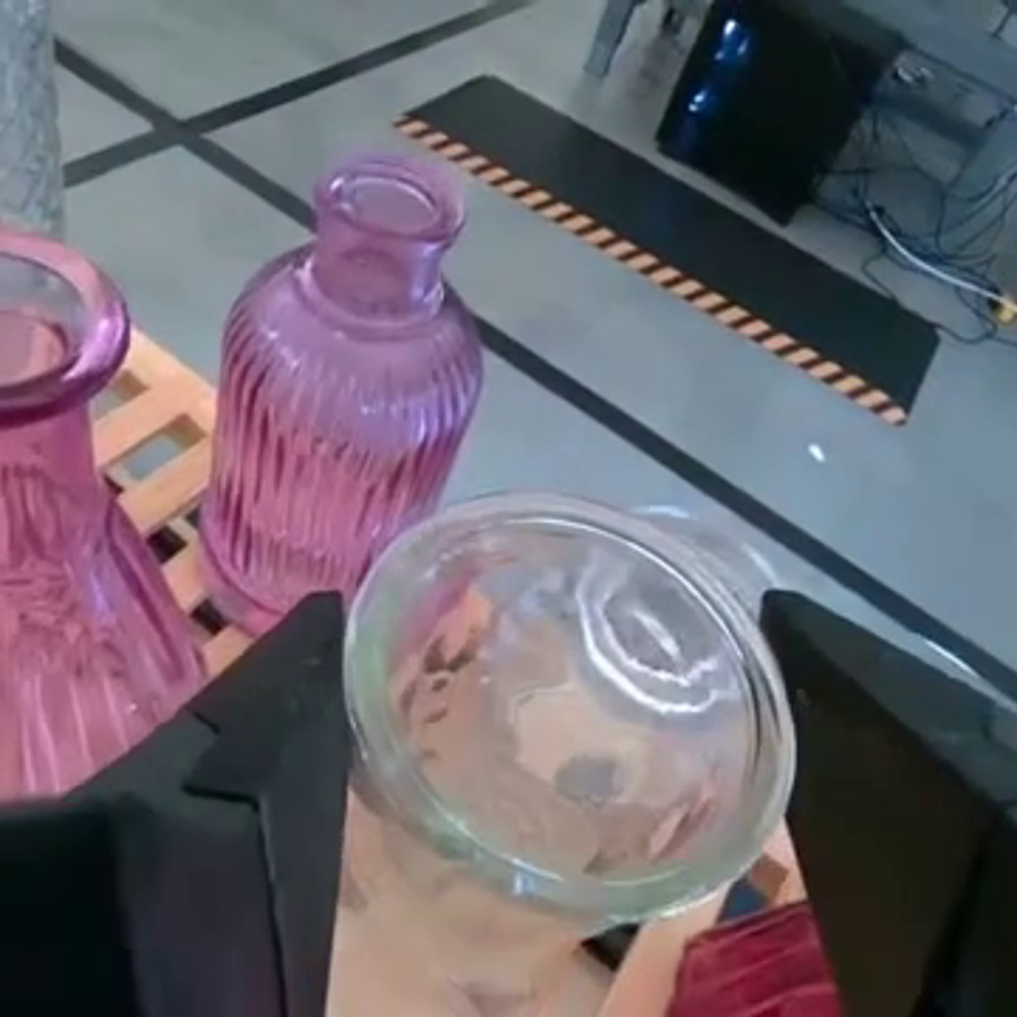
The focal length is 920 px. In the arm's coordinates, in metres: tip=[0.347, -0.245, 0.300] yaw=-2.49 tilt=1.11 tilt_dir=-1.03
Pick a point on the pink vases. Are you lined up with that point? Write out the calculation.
Pink vases: pixel (18, 538)
Where the gripper would land, going straight down: (553, 664)
Error right in the image ≈ -0.074 m
Error up in the image ≈ 0.030 m
Image right, in the arm's axes = (cos(yaw), sin(yaw)) = (cos(-2.49), sin(-2.49)) = (-0.795, -0.606)
Image up, in the arm's axes = (-sin(yaw), cos(yaw)) = (0.606, -0.795)
Move = error right * image right + error up * image up = -0.074 * (-0.795, -0.606) + 0.030 * (0.606, -0.795) = (0.077, 0.021) m
Goal = tip + move = (0.347, -0.245) + (0.077, 0.021) = (0.424, -0.224) m
Distance to move = sqrt(0.077^2 + 0.021^2) = 0.080 m
Lined up (within 0.02 m)? 0.080 >= 0.02, so no
